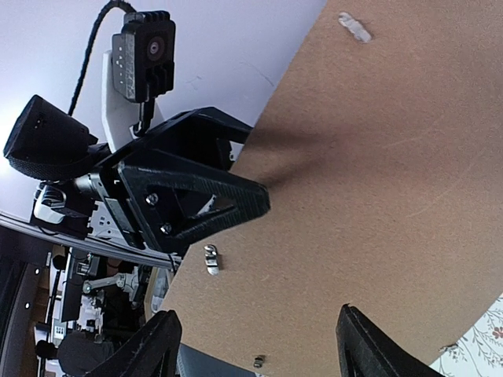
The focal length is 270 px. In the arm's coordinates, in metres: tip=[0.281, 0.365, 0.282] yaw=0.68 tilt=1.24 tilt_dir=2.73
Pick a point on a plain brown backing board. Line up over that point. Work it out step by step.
Plain brown backing board: pixel (374, 147)
Spot straight below the gripper: (428, 308)
Offset right in the picture ≈ 0.034 m (as if seen from straight overhead; perspective puts the point's pixel left of the landing spot)
Offset up in the picture ≈ 0.098 m
Picture right, in the arm's axes = (cos(yaw), sin(yaw)) = (cos(0.68), sin(0.68)) = (0.778, 0.629)
Picture up, in the arm's axes = (-sin(yaw), cos(yaw)) = (-0.629, 0.778)
Move = offset right × picture right + offset up × picture up = 0.034 × (0.778, 0.629) + 0.098 × (-0.629, 0.778) = (-0.035, 0.098) m
New position = tip + move = (0.281, 0.365) + (-0.035, 0.098) = (0.246, 0.463) m
Length of the move = √((-0.035)² + 0.098²) = 0.104 m
Lined up already (within 0.02 m)? 0.104 ≥ 0.02, so no
